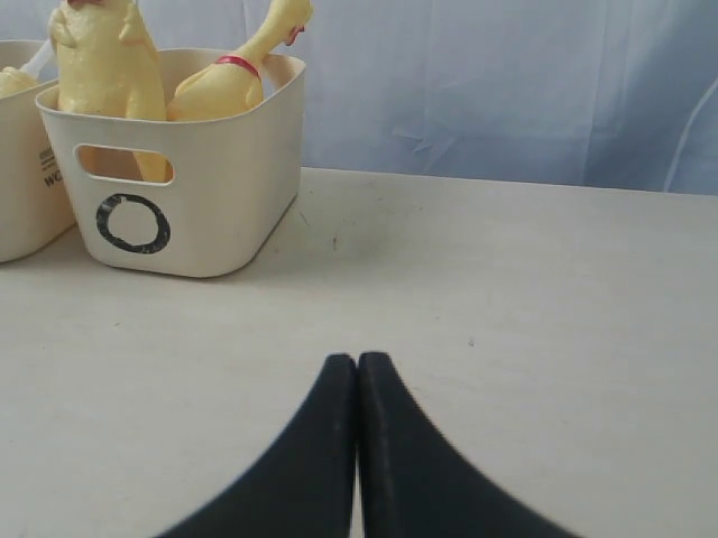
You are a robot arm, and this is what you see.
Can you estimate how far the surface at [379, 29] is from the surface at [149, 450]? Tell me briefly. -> approx 58.0 centimetres
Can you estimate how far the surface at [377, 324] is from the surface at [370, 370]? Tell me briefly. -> approx 32.1 centimetres
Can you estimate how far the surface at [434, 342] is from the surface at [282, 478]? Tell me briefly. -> approx 34.4 centimetres
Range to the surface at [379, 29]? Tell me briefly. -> Its depth is about 71.6 centimetres.
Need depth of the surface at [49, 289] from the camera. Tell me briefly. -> Its depth is about 45.2 centimetres.
